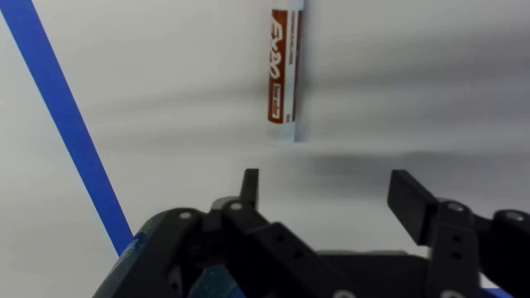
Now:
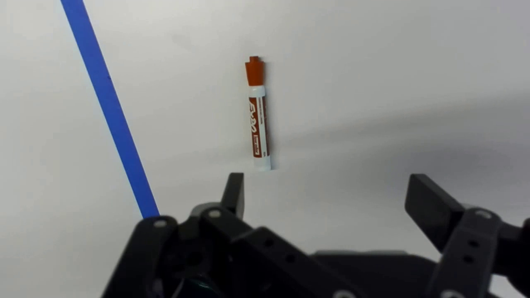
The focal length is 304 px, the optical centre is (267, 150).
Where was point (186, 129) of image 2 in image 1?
[155, 61]
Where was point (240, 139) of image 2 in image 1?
[247, 88]
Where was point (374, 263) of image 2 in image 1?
on the gripper
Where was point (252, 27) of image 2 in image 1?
out of view
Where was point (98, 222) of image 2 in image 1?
[23, 194]
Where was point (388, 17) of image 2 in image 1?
out of view
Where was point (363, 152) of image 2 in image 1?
[454, 128]
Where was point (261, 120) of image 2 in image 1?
[291, 57]
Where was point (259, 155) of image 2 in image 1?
[279, 119]
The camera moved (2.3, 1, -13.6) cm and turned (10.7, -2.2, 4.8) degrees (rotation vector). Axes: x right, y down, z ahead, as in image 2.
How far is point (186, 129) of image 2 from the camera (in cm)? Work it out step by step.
Match in image 1: (155, 61)
Lens distortion: small
With the camera's turn undone = (155, 61) rotated by (-10.7, 2.2, -4.8) degrees = (167, 129)
Shift in x = 167 - 186 = -19 px
Pixels from centre = 167 - 267 = -100 px
Depth = (focal length * move right - pixels from centre * move ahead) / shift = (304 * 2.3 - (-100) * (-13.6)) / (-19) = (699.2 - 1360) / (-19) = -660.8 / (-19) = 34.8 cm
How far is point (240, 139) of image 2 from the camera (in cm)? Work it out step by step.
Match in image 1: (247, 88)
Lens distortion: small
With the camera's turn undone = (247, 88) rotated by (-10.7, 2.2, -4.8) degrees = (256, 147)
Shift in x = 256 - 240 = 16 px
Pixels from centre = 256 - 267 = -11 px
Depth = (focal length * move right - pixels from centre * move ahead) / shift = (304 * 2.3 - (-11) * (-13.6)) / 16 = (699.2 - 149.6) / 16 = 549.6 / 16 = 34.4 cm
